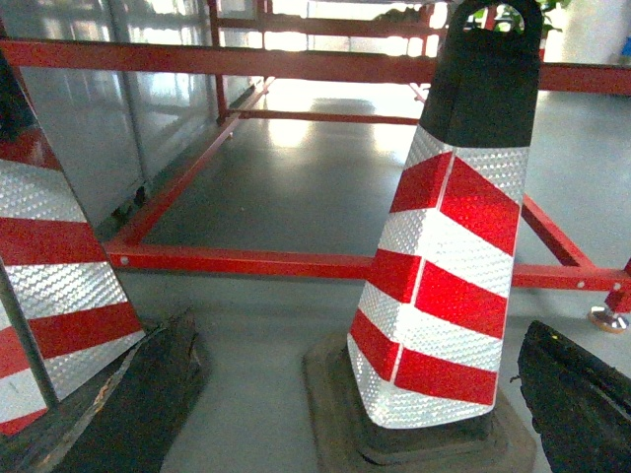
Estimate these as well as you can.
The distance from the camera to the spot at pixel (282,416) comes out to 701 mm.
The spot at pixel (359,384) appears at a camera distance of 639 mm.
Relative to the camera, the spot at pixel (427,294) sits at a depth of 496 mm.
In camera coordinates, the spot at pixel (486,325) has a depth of 537 mm.
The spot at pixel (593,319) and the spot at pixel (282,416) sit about 764 mm from each other.
